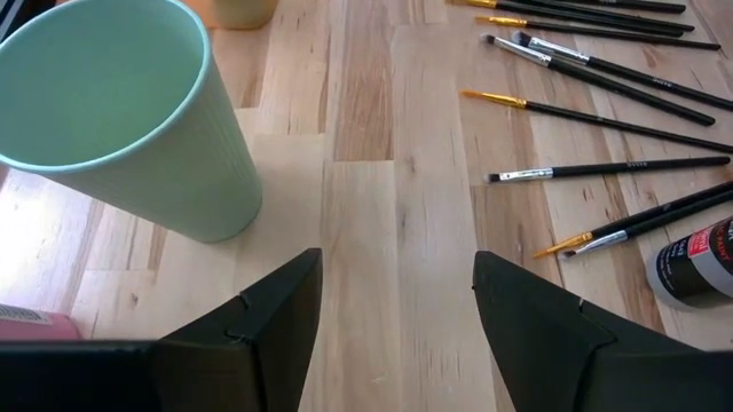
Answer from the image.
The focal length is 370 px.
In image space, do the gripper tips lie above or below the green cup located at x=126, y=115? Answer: Below.
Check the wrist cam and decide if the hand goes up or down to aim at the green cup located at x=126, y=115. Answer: Up.
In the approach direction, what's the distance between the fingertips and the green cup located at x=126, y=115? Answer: 0.086 m.
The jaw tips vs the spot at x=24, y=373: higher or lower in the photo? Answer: Higher.
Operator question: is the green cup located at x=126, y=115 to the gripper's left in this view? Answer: Yes.
